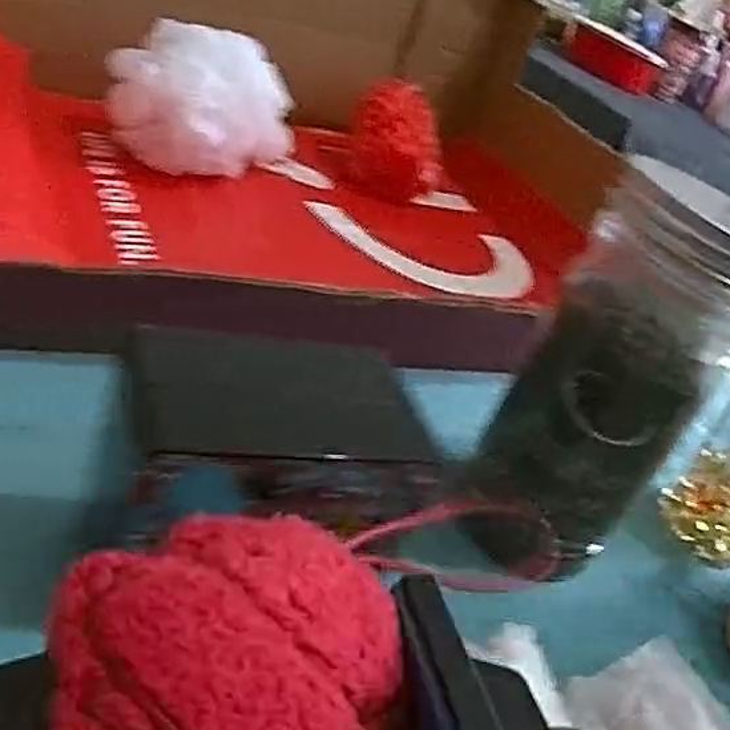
Is the breadth of the small red knitted ball @ column 396, row 160 smaller than 6.8 centimeters?
Yes

What's the spatial distance between the red knitted plush @ column 226, row 670 and the small red knitted ball @ column 396, row 160, in centimetres?
~40.9 centimeters

depth from camera for the red knitted plush @ column 226, row 670
Give it in centimetres.
~8.6 centimeters

The small red knitted ball @ column 396, row 160 is how far from the camera, in centimetres?
~45.1 centimeters

